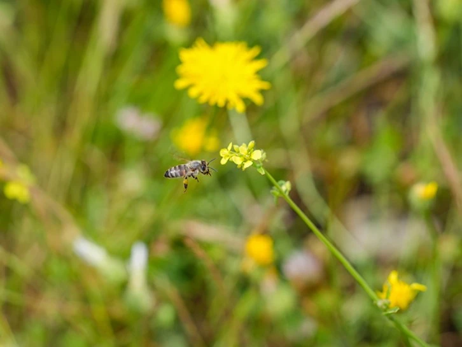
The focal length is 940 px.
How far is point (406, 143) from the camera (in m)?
0.363
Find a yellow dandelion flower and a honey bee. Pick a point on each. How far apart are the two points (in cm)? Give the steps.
Yellow dandelion flower: pixel (222, 74), depth ≈ 27.0 cm
Honey bee: pixel (189, 170), depth ≈ 25.6 cm
Offset in the image plane ≈ 2.9 cm
Depth offset = 27.0 − 25.6 = 1.4 cm
Straight-line distance = √(offset in the image plane² + depth offset²) = √(2.9² + 1.4²) = 3.2 cm
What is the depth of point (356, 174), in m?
0.354
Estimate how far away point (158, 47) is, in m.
0.371
